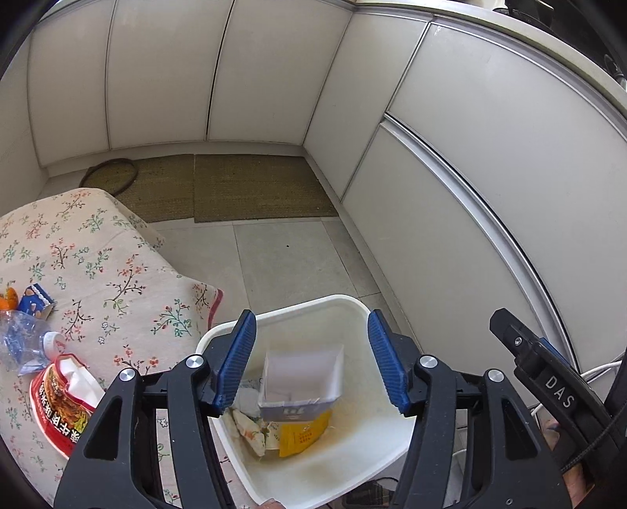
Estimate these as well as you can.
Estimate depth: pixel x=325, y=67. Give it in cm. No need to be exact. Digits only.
67
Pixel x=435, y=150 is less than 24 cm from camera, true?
No
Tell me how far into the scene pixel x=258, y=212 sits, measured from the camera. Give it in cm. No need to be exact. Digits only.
74
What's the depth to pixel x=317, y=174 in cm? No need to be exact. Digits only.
95
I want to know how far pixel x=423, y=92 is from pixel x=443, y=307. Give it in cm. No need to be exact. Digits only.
47
